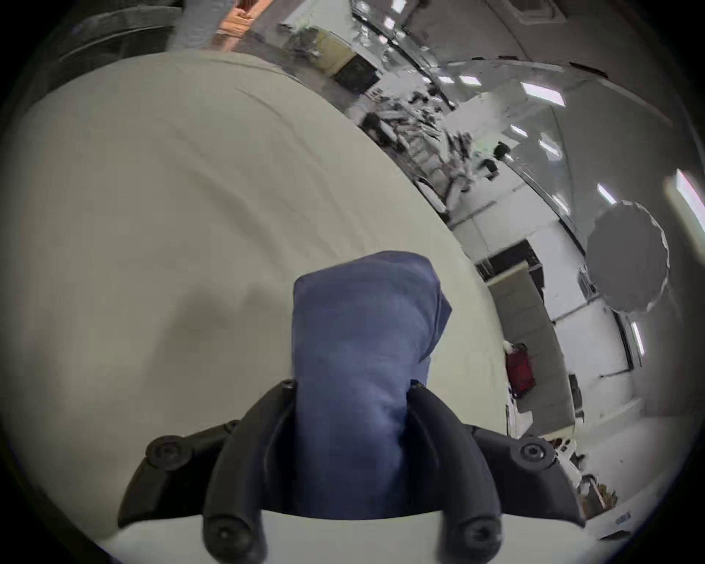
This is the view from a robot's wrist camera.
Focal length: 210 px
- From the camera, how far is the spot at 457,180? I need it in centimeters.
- About 220.9 cm from the camera.
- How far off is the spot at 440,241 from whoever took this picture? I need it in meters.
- 0.716 m, roughly.
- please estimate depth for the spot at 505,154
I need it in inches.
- 70.5 in.
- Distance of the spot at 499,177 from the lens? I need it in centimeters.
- I'd say 290.0 cm.
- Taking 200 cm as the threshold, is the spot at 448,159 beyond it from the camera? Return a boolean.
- True
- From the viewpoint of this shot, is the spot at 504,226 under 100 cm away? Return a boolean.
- False
